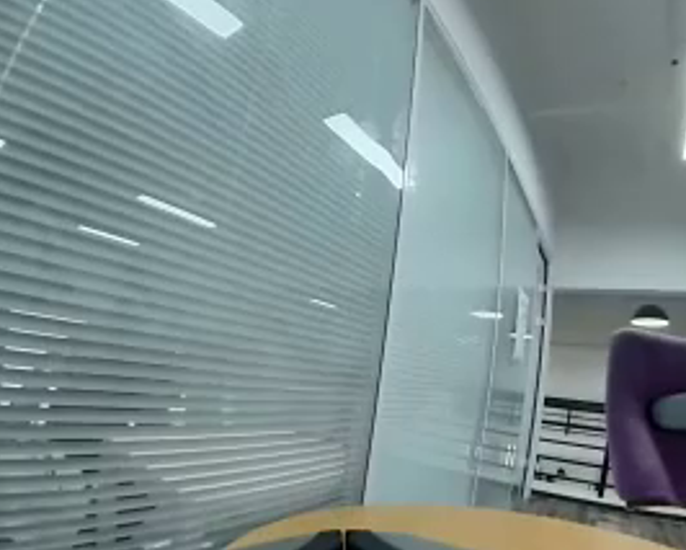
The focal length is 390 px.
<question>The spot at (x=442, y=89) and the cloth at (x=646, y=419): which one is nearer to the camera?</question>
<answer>the cloth at (x=646, y=419)</answer>
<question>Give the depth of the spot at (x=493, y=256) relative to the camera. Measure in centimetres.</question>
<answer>194 centimeters</answer>
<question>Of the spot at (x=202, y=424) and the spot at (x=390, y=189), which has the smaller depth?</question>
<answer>the spot at (x=202, y=424)</answer>
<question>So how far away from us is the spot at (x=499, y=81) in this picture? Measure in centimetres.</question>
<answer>218 centimeters</answer>
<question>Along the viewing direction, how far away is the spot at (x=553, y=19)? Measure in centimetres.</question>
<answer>248 centimeters</answer>
